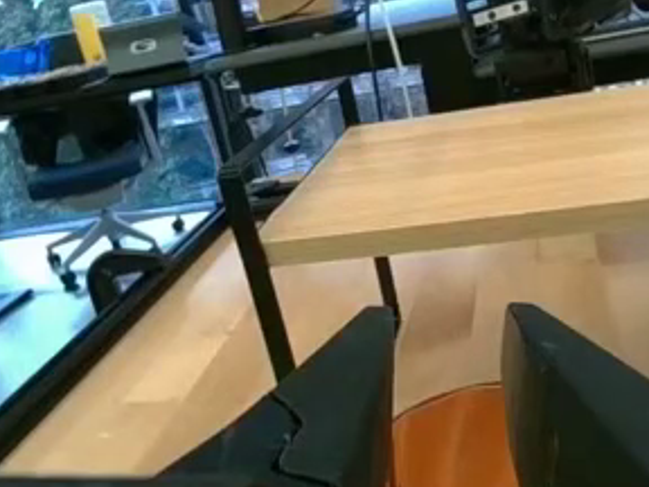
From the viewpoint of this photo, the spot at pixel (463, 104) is 1.181 m away.
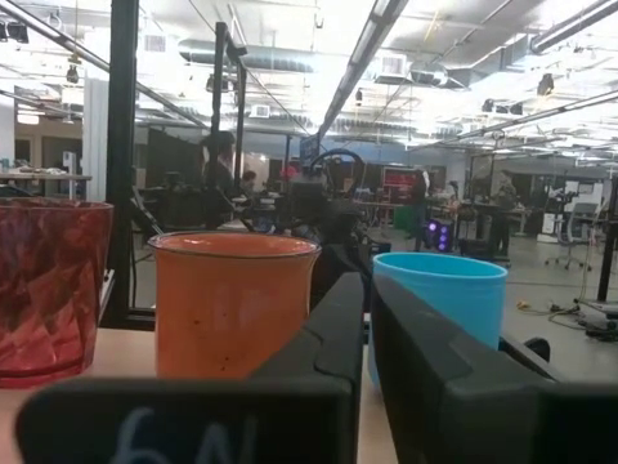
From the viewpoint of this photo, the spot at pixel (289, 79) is 4.976 m away.
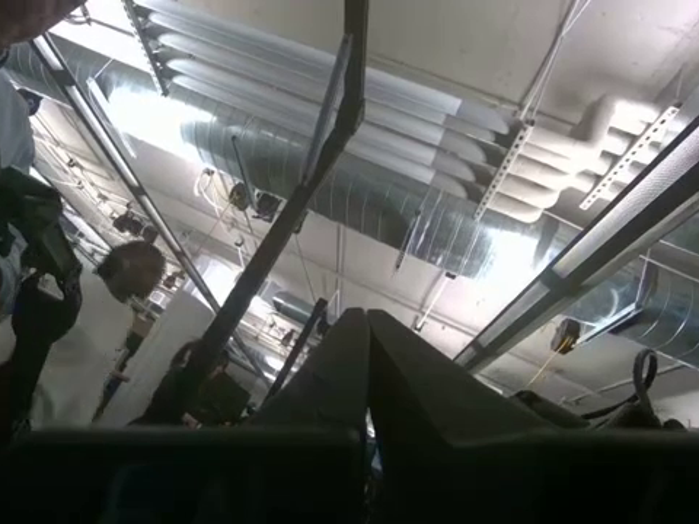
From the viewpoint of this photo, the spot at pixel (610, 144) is 2.102 m away.
